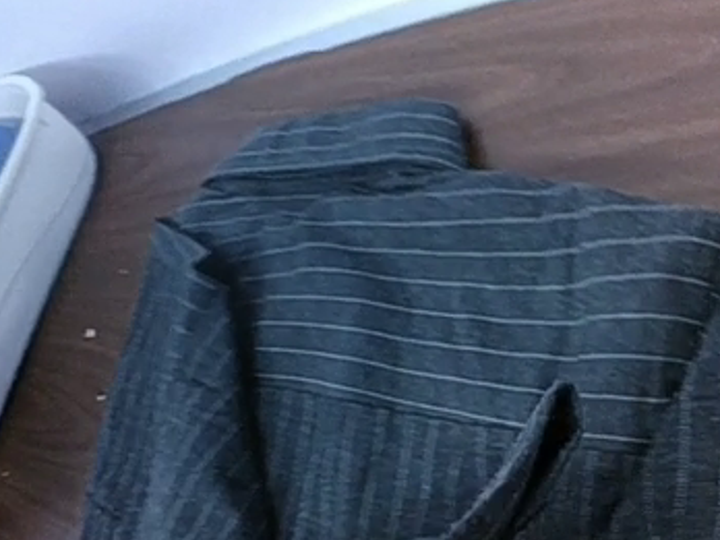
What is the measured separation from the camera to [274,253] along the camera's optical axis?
32.1 cm

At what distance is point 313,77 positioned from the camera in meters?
0.382

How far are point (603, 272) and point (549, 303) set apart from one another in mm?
26

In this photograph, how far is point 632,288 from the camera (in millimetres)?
191

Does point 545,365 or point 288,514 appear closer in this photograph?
point 545,365

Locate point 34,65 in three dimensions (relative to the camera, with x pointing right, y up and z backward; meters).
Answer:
(-0.288, 0.179, -0.555)

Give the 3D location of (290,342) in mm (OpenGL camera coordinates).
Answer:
(-30, -31, -298)

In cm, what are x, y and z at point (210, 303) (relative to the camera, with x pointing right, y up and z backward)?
(-6.7, -1.5, -30.8)

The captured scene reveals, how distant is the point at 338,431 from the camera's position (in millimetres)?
266

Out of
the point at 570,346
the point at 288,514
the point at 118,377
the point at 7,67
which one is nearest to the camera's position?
the point at 570,346

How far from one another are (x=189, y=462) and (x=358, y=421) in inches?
2.99

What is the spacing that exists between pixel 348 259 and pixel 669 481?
16.3 centimetres

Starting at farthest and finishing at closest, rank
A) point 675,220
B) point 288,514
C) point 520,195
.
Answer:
point 288,514 → point 520,195 → point 675,220

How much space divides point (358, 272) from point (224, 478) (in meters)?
0.100

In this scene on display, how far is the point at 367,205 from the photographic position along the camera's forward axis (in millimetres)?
288

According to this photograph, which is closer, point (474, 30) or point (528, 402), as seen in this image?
point (528, 402)

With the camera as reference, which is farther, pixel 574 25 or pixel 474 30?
pixel 474 30

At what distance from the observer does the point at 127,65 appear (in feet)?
1.715

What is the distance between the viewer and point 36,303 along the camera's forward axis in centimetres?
49.1

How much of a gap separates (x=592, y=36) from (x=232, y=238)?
7.65 inches

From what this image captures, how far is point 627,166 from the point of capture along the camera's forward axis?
0.236m

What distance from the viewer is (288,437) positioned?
0.936 feet

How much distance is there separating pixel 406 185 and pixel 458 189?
0.106 ft
